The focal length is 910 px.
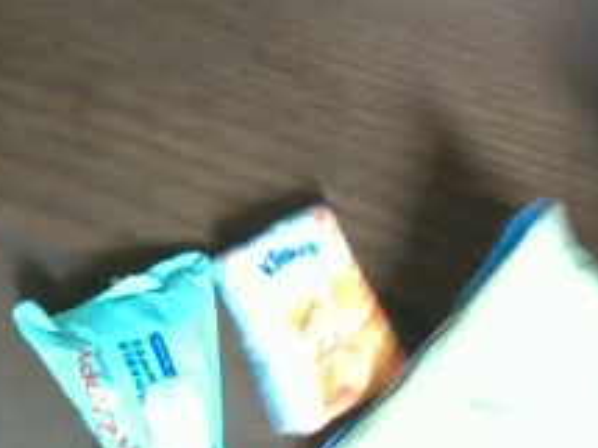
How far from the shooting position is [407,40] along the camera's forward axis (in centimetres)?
41.5

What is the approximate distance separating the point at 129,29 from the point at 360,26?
106 millimetres

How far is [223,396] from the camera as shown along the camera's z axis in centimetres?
36.2

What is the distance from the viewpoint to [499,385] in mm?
335

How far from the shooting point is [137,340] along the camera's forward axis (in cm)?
31.6

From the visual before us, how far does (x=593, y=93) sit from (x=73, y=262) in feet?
0.865

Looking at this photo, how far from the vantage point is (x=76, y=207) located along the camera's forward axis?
348mm

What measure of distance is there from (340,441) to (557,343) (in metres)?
0.092

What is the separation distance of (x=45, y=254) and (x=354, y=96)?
0.152 m

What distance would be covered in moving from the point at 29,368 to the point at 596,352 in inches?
7.94

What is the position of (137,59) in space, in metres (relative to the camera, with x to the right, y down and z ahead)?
(-0.067, -0.068, 0.365)

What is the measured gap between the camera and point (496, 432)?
1.121 feet

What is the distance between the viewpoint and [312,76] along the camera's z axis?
39.5 centimetres

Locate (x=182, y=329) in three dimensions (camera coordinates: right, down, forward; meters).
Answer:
(-0.043, 0.038, 0.326)

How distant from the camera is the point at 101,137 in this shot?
0.355 m

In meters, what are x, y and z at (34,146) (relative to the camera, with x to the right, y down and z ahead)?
(-0.104, -0.031, 0.345)

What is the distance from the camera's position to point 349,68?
40.2 cm

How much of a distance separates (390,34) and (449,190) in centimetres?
7.5
